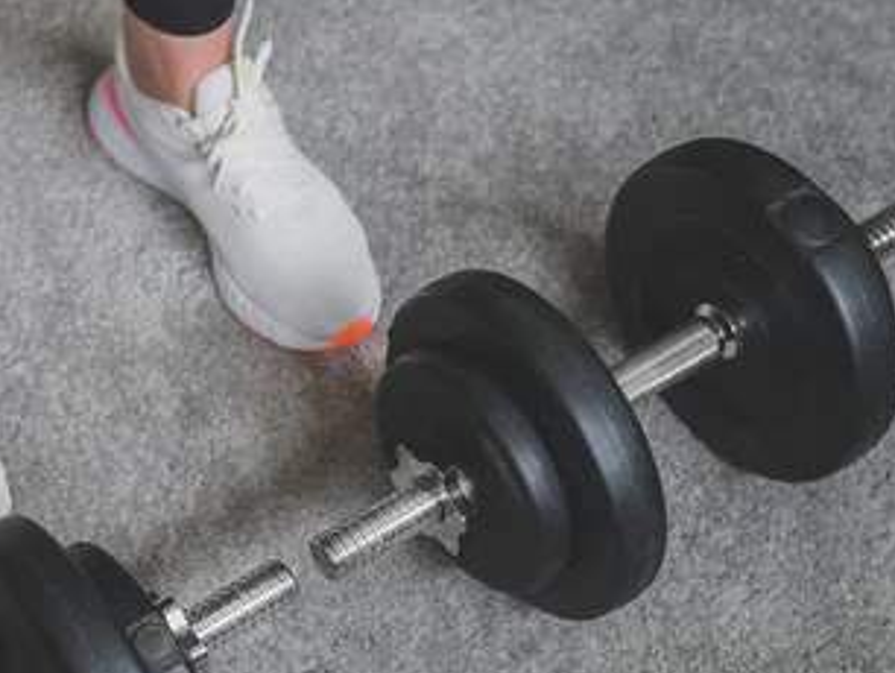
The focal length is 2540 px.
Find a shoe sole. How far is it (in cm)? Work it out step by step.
Position in the image: (153, 177)
Edge pixels: (89, 98), (314, 349)
Size in the image = √((314 − 89)² + (349 − 98)²) = 337 px
Actual size ≈ 19.0 cm
Depth = focal length × actual size ÷ size in the image = 2540 × 19.0 ÷ 337 = 143.2 cm
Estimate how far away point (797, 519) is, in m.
1.33
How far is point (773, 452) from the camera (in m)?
1.30
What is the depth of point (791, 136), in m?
1.48
